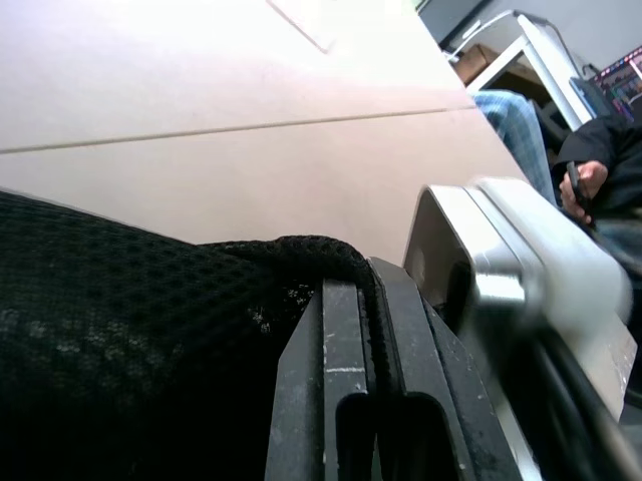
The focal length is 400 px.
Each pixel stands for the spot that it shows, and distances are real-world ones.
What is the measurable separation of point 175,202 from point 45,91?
0.313 ft

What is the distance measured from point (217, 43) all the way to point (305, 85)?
8.4cm

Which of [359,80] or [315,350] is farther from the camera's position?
[359,80]

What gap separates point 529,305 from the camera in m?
0.083

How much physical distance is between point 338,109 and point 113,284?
328mm

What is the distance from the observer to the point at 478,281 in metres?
0.085

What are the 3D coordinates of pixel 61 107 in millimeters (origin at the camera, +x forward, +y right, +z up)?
(223, -149, 77)

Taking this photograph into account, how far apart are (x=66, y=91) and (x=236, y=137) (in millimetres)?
105

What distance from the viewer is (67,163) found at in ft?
0.691

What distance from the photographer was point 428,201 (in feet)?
0.384

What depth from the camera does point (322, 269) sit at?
84mm

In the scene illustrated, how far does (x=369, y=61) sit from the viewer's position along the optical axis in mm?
453

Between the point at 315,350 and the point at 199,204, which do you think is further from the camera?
the point at 199,204

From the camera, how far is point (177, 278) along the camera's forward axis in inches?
3.39

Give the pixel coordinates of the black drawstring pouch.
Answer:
(130, 331)

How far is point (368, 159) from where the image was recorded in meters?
0.363

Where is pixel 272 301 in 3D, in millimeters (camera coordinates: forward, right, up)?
(90, -11, -14)

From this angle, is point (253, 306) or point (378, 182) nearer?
point (253, 306)
